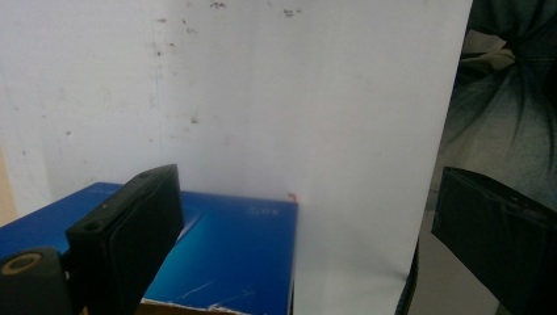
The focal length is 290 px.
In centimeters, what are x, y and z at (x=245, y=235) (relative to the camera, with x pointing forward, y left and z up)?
(25.5, 3.0, -6.9)

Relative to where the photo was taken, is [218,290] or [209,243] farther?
[209,243]

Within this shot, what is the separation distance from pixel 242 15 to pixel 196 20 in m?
0.05

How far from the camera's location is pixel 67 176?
0.35 meters

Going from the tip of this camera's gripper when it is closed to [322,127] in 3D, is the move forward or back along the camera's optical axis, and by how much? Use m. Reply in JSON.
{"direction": "forward", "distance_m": 0.183}

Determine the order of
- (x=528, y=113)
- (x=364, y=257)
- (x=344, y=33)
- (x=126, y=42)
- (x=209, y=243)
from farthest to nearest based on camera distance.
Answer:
1. (x=528, y=113)
2. (x=364, y=257)
3. (x=126, y=42)
4. (x=344, y=33)
5. (x=209, y=243)

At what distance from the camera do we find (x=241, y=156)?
12.39 inches

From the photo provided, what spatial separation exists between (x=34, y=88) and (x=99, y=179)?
0.12m

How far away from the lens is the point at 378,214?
0.32 metres

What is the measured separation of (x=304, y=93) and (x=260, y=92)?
0.04 meters

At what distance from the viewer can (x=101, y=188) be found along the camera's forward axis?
325 mm

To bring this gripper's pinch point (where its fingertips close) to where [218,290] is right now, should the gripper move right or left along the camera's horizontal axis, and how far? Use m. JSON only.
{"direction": "left", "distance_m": 0.050}

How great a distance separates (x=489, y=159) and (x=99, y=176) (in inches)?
19.78

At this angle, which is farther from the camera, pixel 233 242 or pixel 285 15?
pixel 285 15

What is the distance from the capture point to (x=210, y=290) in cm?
19.1

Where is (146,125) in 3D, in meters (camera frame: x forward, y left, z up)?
(0.315, 0.147, 0.036)

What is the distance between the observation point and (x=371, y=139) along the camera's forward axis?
0.29m

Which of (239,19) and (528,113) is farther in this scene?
(528,113)

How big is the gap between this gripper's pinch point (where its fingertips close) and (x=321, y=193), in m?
0.21

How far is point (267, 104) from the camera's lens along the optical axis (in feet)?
0.97

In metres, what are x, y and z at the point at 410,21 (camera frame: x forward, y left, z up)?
(0.260, -0.121, 0.125)

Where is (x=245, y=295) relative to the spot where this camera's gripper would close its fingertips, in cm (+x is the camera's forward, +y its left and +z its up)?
(7.5, 3.2, -8.4)

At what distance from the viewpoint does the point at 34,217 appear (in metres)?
0.26

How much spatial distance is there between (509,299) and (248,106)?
26.0cm

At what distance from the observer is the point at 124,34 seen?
289 millimetres

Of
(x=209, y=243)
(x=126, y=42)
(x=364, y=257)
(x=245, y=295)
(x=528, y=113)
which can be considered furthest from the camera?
(x=528, y=113)

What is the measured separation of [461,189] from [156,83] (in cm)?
29.7
